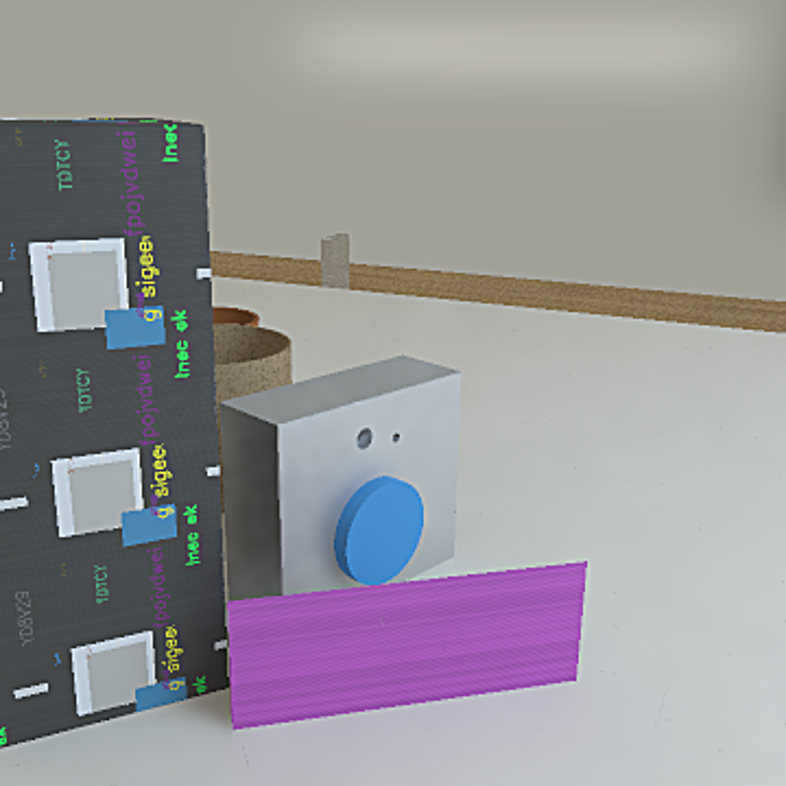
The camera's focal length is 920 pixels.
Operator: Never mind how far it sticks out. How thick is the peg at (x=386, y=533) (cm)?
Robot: 4.9
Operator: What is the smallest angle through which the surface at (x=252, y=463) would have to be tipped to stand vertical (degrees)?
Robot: 0
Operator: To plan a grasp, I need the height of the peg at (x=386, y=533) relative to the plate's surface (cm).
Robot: 0.8
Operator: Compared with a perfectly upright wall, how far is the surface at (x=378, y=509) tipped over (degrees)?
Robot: 0
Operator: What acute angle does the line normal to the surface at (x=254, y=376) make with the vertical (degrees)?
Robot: 90
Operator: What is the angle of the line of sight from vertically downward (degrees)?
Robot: 72
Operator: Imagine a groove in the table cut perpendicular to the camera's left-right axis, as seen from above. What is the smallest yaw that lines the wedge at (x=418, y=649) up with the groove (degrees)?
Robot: 75
